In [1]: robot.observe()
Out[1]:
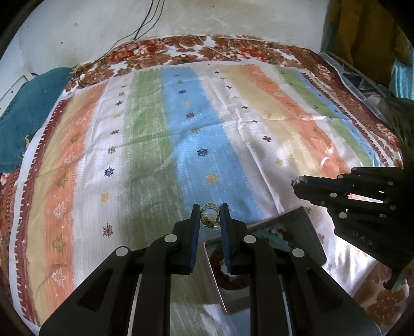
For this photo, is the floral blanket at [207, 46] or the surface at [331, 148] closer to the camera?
The surface at [331, 148], I think.
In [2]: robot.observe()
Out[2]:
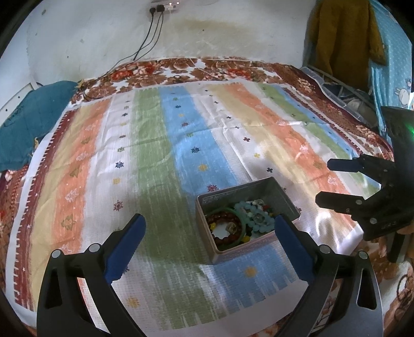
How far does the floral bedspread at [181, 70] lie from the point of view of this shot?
The depth is 779 millimeters.
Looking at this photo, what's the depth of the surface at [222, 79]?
765 millimeters or so.
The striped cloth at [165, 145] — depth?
394 millimeters, roughly.
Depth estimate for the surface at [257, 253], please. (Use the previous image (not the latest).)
Looks like 65 millimeters.
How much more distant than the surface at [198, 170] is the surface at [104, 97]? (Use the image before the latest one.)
About 116 millimeters further away.
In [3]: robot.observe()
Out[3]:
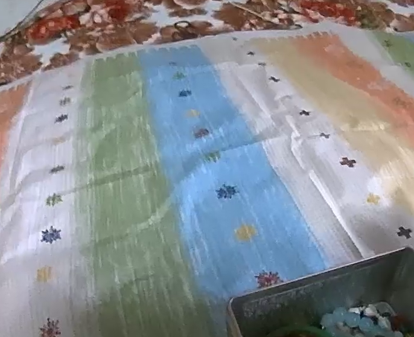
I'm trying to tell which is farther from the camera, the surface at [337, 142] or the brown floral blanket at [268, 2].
The brown floral blanket at [268, 2] is more distant.
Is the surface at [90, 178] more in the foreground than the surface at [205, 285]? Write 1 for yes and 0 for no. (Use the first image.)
0
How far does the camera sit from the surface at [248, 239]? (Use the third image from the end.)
Its depth is about 76 millimeters.
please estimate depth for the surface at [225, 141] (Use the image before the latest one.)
Close to 412 millimeters.
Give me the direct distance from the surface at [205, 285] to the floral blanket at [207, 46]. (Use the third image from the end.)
They're about 904 millimeters apart.
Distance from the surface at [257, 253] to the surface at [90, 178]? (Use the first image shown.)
Somewhere around 316 millimeters.
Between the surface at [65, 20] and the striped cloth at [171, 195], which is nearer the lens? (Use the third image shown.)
Closer: the striped cloth at [171, 195]
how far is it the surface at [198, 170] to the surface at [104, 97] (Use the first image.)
Approximately 423 millimeters.
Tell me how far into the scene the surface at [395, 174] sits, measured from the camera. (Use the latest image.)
Looks like 387 millimeters.
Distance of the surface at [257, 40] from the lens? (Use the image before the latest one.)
The surface at [257, 40] sits about 827 millimeters away.
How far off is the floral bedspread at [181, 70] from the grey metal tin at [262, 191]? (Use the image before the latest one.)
About 819 millimeters, straight-line.
